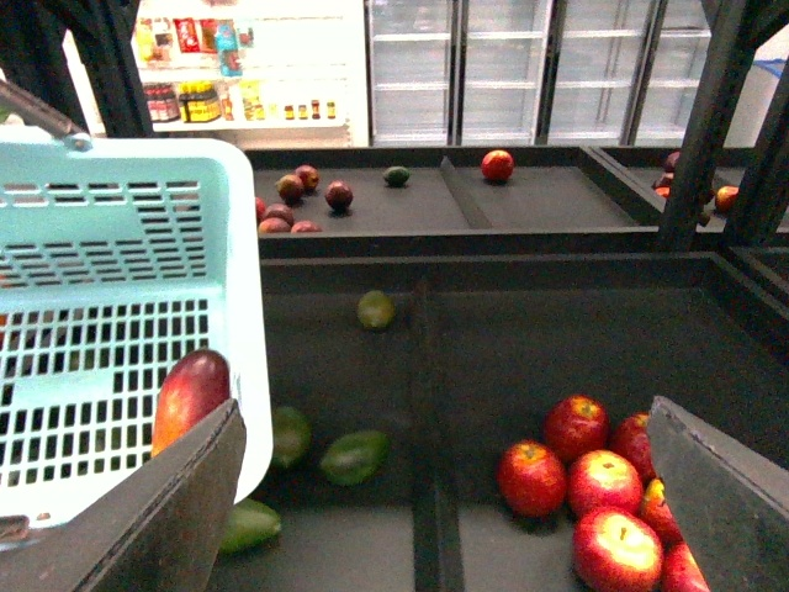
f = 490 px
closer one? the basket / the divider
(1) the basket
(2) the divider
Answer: (1) the basket
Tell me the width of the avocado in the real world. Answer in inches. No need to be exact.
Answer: 2 in
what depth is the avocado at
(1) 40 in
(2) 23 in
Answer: (2) 23 in
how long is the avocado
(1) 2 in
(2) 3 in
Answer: (2) 3 in
